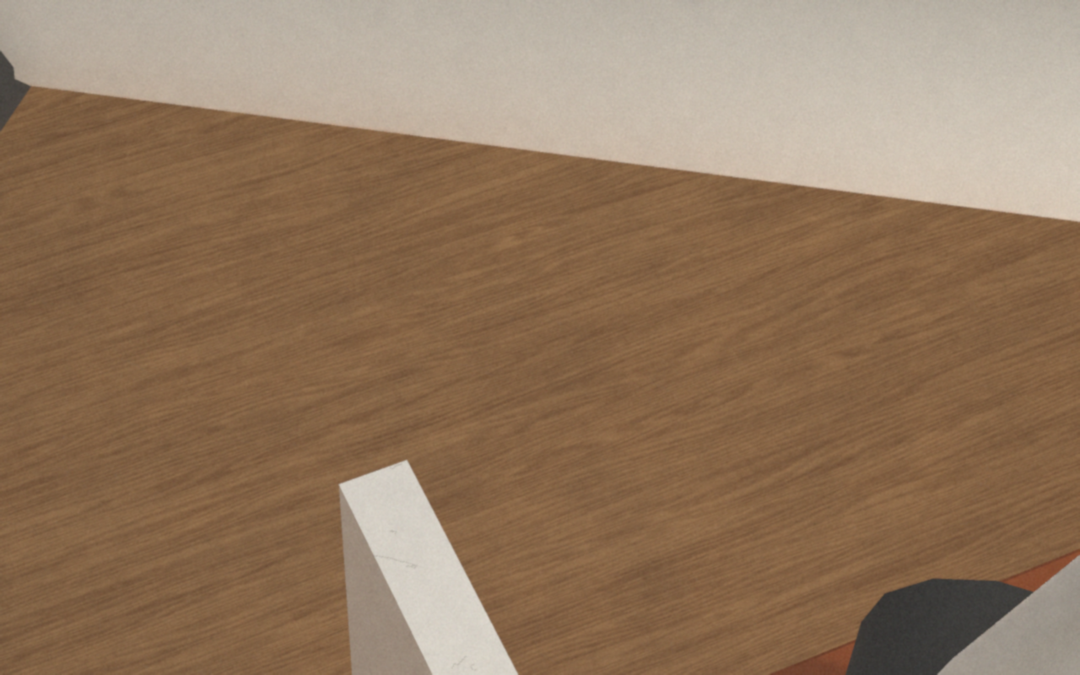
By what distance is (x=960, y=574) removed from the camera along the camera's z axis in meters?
1.692

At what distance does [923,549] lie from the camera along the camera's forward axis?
5.593ft

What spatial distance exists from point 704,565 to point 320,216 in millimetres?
448

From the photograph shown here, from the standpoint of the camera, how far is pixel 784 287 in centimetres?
185.6

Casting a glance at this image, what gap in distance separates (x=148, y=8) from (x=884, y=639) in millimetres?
304

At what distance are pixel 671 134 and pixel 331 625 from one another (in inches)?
48.33

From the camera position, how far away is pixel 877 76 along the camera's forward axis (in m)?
0.432

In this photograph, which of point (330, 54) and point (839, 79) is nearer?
point (839, 79)

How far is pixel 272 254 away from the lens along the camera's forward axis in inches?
73.30

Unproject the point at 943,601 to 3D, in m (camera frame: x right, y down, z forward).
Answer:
(0.117, 0.076, 0.668)

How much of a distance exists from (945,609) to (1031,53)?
0.279 metres

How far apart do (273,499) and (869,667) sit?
3.563ft

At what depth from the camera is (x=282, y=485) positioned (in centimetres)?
172.3

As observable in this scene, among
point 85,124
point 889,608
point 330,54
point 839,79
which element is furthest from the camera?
point 85,124

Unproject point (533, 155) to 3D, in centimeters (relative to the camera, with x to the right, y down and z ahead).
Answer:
(-0.5, -15.3, 193.7)

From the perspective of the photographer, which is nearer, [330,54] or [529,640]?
[330,54]

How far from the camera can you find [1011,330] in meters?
1.836

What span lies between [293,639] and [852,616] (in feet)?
1.322

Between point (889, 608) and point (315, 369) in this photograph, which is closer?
point (889, 608)

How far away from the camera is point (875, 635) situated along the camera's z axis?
679mm

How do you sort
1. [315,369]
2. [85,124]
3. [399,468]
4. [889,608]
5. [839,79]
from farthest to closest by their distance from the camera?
[85,124]
[315,369]
[889,608]
[399,468]
[839,79]

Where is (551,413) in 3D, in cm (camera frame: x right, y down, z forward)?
(0.9, 5.9, 177.1)

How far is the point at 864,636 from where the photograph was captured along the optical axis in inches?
27.17
